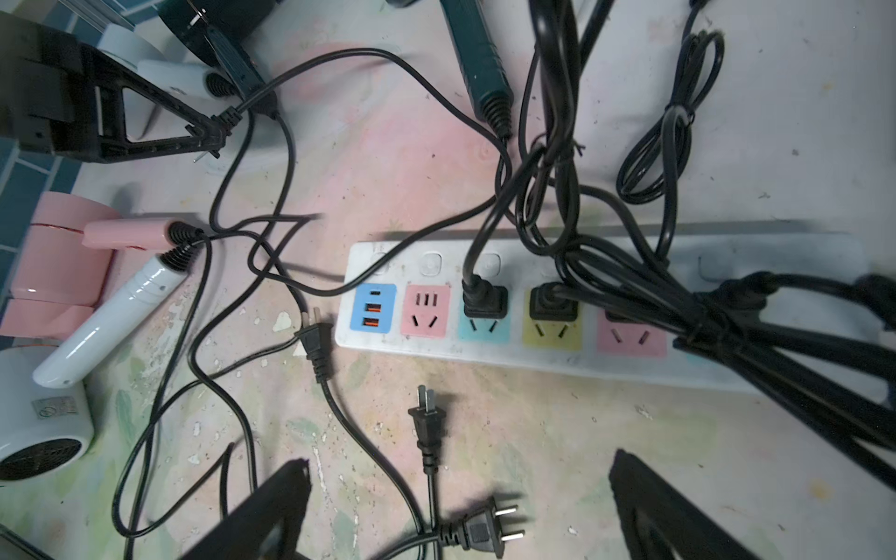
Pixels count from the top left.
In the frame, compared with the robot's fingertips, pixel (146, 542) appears lower.
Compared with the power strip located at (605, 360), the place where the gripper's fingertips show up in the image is lower.
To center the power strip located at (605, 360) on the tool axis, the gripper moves 8.5 centimetres to the right and 2.4 centimetres down.
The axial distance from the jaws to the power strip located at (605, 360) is 8.0 centimetres.
